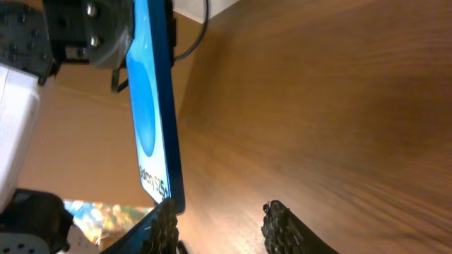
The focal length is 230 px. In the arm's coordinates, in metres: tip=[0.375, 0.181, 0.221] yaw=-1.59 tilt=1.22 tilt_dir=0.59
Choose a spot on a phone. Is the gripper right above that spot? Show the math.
Phone: pixel (148, 62)
Where the gripper would land: (440, 226)
Gap right in the picture ≈ -0.010 m
Gap up in the picture ≈ 0.068 m
Picture right, in the arm's axes = (cos(yaw), sin(yaw)) = (cos(-1.59), sin(-1.59)) = (-0.019, -1.000)
Picture up, in the arm's axes = (-sin(yaw), cos(yaw)) = (1.000, -0.019)
Move = gap right × picture right + gap up × picture up = -0.010 × (-0.019, -1.000) + 0.068 × (1.000, -0.019) = (0.068, 0.009) m
New position = tip + move = (0.375, 0.181) + (0.068, 0.009) = (0.443, 0.190) m
Distance to move = √(0.068² + 0.009²) = 0.069 m
Lined up (within 0.02 m)? 0.069 ≥ 0.02, so no
